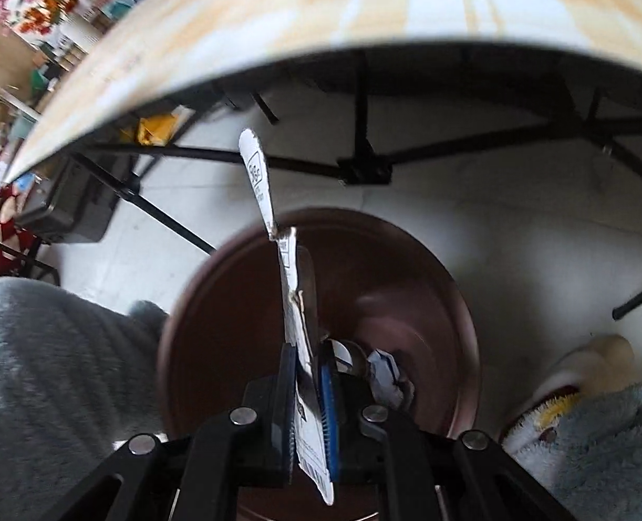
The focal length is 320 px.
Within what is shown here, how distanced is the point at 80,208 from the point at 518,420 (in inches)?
52.02

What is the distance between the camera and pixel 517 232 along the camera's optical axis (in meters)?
0.51

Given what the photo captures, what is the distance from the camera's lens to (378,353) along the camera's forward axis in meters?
0.40

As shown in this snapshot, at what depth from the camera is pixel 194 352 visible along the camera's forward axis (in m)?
0.28

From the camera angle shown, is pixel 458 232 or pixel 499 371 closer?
pixel 499 371

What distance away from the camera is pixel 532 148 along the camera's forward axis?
545 millimetres

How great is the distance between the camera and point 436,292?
20.6 centimetres

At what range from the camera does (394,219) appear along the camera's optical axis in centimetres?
61.3

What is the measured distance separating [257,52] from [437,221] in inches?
21.10

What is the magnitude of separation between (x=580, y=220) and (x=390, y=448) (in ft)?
2.08

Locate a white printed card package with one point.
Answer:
(291, 299)

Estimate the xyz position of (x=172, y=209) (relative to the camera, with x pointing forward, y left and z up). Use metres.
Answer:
(0.893, 0.445, 0.159)

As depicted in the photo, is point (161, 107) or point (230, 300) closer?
point (161, 107)

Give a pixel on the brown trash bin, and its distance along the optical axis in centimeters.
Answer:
[226,316], 31.1 centimeters

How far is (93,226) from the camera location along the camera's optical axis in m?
0.98

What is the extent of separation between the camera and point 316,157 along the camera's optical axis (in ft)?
2.40

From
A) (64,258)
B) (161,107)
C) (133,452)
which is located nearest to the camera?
(133,452)

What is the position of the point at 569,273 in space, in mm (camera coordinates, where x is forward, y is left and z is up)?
(447, -439, -17)

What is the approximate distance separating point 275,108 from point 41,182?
97.0 cm
